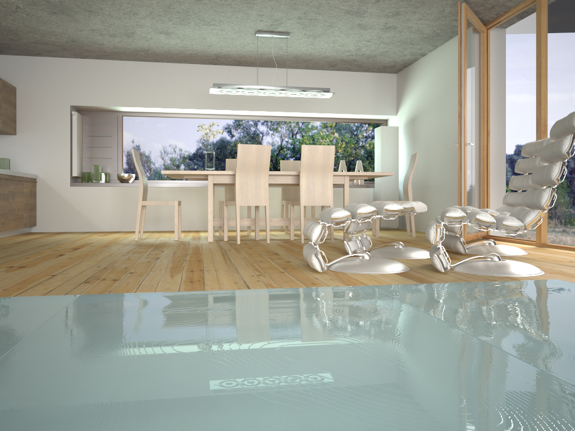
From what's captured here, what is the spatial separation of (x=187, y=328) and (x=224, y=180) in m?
3.70

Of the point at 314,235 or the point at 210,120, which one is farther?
the point at 210,120

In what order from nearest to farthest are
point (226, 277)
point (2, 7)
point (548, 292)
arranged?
point (548, 292) < point (226, 277) < point (2, 7)

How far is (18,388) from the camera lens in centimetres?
118

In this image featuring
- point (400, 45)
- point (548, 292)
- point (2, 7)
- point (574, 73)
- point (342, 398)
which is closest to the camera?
point (342, 398)

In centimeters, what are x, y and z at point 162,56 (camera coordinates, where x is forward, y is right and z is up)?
(695, -175, 201)

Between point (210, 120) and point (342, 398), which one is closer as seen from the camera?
point (342, 398)

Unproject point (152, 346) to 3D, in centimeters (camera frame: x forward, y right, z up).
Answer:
(151, -41, -44)

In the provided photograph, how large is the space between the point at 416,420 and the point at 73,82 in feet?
23.5

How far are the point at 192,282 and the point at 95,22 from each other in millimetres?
4140

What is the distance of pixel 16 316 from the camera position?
1910mm

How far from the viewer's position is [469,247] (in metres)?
4.27

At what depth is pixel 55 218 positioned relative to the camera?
22.9ft

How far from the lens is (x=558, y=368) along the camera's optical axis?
51.7 inches

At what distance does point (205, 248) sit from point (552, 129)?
2944mm

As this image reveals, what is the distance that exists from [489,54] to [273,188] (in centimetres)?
346

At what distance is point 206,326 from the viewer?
176 centimetres

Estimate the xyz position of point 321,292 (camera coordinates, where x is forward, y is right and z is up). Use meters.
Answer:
(2.40, 0.16, -0.44)

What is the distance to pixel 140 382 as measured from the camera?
122cm

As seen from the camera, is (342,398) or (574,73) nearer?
(342,398)

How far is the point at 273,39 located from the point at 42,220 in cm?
404

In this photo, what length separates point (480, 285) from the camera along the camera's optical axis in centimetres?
260

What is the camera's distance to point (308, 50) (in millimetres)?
6668
